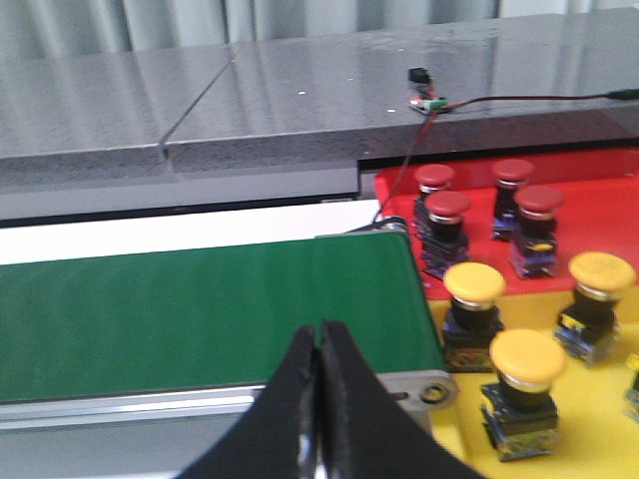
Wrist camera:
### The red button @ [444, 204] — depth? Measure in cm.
Approximately 41.6 centimeters.

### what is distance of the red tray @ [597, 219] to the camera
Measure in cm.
Approximately 50.9 centimeters.

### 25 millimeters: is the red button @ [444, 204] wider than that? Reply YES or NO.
YES.

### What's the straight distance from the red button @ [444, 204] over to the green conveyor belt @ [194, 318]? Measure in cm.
Approximately 22.4 centimeters.

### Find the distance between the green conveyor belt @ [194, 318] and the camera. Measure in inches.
Approximately 13.1 inches.

